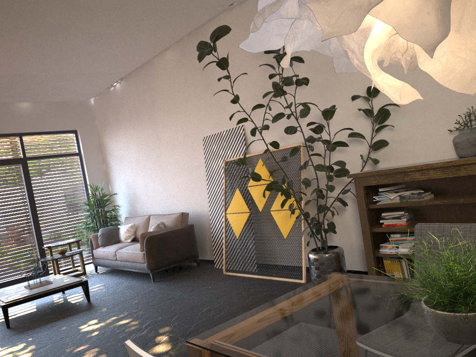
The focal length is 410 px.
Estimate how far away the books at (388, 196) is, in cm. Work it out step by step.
Opposite edges: (373, 197), (408, 193)
Actual size: about 34.8 cm
Apparent size = sqrt((408 - 373)^2 + (197 - 193)^2) = 35 px
Depth = focal length * actual size / apparent size = 410 * 34.8 / 35 = 407.7 cm
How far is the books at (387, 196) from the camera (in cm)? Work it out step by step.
Opposite edges: (373, 197), (409, 194)
Actual size: about 35.6 cm
Apparent size = sqrt((409 - 373)^2 + (197 - 194)^2) = 36 px
Depth = focal length * actual size / apparent size = 410 * 35.6 / 36 = 405.4 cm
